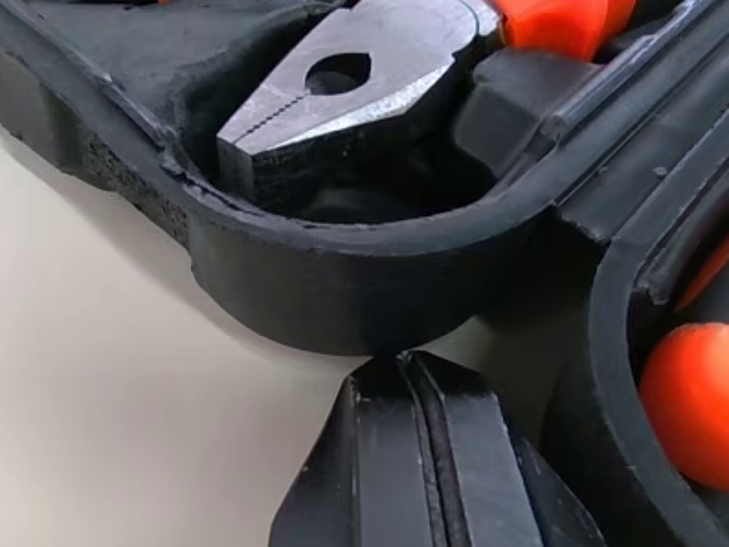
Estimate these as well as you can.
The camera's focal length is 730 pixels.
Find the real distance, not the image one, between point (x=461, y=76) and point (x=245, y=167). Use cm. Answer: 2.7 cm
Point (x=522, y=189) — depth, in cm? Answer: 7.3 cm
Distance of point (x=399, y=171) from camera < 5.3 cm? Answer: no
